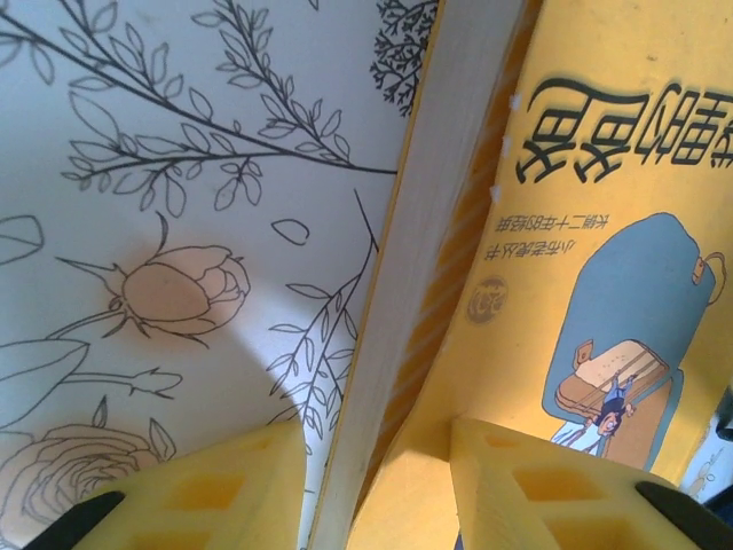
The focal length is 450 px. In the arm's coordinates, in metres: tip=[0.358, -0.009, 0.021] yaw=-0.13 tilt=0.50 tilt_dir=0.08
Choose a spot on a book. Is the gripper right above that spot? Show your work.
Book: at (584, 344)
Where the gripper would land: (379, 439)
Offset right in the image ≈ 0.050 m
Offset up in the image ≈ 0.014 m
Image right, in the arm's axes = (cos(yaw), sin(yaw)) = (cos(-0.13), sin(-0.13)) = (0.992, -0.130)
Image up, in the arm's axes = (-sin(yaw), cos(yaw)) = (0.130, 0.992)
Move = offset right × image right + offset up × image up = 0.050 × (0.992, -0.130) + 0.014 × (0.130, 0.992) = (0.051, 0.007) m
Goal = tip + move = (0.358, -0.009) + (0.051, 0.007) = (0.409, -0.002) m
Distance to move = √(0.051² + 0.007²) = 0.051 m
Lined up (within 0.02 m)? 0.051 ≥ 0.02, so no
